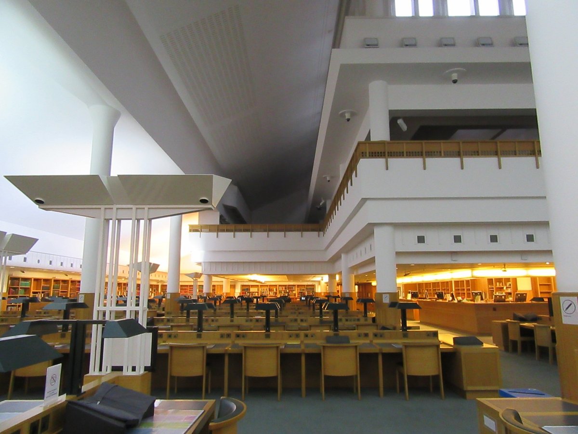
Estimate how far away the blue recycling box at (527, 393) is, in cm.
296.3
